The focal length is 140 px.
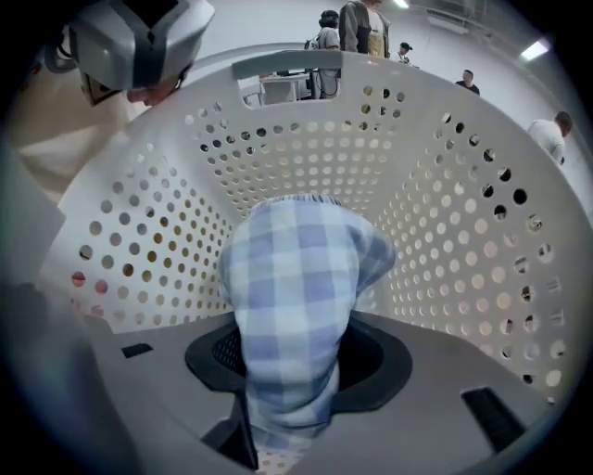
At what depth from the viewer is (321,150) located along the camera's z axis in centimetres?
13.5

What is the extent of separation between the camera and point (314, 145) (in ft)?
0.422

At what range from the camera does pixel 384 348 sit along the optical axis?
4.8 centimetres

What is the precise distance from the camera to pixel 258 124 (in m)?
0.115

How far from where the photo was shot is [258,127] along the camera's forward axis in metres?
0.118

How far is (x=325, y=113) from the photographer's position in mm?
101

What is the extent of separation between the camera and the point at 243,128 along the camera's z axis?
0.117 meters

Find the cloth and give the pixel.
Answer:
(292,307)

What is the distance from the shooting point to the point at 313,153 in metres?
0.137

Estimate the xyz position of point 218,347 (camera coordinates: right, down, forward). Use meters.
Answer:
(-0.040, 0.055, 0.054)

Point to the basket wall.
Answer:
[306,158]
